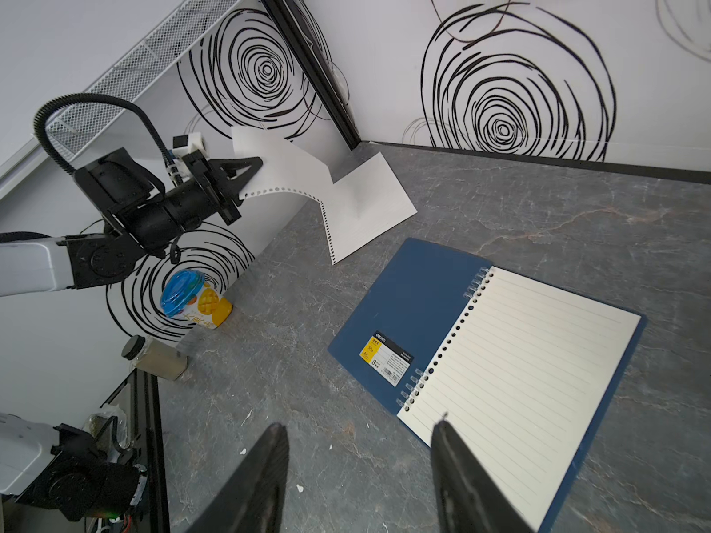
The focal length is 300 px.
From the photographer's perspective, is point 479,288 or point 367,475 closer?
point 367,475

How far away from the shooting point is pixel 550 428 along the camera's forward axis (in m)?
0.259

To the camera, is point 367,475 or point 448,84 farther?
point 448,84

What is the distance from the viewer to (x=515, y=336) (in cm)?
31.6

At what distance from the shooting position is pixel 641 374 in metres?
0.249

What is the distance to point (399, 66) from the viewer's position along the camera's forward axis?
1.838 ft

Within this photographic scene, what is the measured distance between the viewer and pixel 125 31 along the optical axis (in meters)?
0.526

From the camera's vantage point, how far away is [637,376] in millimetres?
249

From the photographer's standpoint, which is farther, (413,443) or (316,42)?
(316,42)

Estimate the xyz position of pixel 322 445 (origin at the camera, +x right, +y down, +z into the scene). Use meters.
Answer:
(-0.040, 0.203, 0.364)

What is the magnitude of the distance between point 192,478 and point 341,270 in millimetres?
365

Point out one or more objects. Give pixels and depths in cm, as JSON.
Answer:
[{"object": "loose page", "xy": [366, 203], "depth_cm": 60.1}, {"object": "torn-off page", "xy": [282, 161], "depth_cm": 50.4}]

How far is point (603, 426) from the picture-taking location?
9.60 inches

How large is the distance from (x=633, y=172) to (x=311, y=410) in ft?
1.607

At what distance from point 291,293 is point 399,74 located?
44.7 cm

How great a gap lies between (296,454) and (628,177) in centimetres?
51.0

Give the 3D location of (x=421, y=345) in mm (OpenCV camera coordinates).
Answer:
(82, 91, 368)

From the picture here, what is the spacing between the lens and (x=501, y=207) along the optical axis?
423 millimetres
